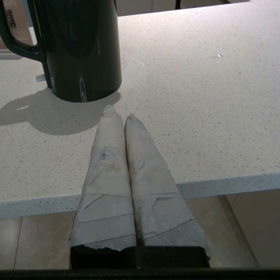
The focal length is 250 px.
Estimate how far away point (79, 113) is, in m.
0.426
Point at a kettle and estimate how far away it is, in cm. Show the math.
Position in the image: (81, 46)
Endpoints: (11, 51), (119, 51)
Apparent size = 119 - 11 = 108 px
Real size ~ 18.1 cm
Depth = focal length * real size / apparent size = 250 * 18.1 / 108 = 41.9 cm
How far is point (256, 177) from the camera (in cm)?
31.7
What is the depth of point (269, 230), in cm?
88.3
